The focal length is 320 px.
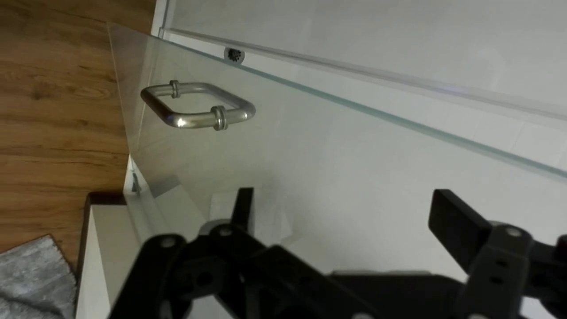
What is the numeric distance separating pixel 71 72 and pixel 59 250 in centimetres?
81.0

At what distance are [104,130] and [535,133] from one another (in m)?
1.50

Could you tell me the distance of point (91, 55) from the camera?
50.84 inches

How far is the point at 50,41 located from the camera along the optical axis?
1.21m

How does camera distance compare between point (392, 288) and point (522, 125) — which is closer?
point (392, 288)

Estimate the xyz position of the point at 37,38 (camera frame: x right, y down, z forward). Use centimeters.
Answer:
(-90.1, -44.6, 118.7)

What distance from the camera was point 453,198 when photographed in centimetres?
14.4

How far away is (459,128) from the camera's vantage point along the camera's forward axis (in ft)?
1.27

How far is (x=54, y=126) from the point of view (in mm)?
1312

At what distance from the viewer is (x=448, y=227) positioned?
144 millimetres

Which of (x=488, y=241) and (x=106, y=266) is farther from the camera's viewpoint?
(x=106, y=266)

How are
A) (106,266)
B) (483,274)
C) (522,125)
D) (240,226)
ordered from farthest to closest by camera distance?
1. (106,266)
2. (522,125)
3. (240,226)
4. (483,274)

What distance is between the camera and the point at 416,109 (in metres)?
0.43

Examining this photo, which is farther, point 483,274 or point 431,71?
point 431,71

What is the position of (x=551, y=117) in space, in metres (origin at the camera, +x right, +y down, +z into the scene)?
(0.258, -0.042, 0.315)

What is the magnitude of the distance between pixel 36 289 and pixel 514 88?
1.91 metres

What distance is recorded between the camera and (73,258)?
1.54 metres

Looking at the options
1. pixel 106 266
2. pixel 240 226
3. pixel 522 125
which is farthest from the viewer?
pixel 106 266

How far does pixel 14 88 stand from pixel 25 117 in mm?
109

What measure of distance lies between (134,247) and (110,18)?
0.90 meters

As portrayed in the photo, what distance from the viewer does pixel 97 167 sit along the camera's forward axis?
1452 mm

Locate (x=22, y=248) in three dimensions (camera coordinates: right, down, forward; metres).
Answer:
(-1.133, 0.379, 1.404)

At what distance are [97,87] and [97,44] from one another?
0.552ft
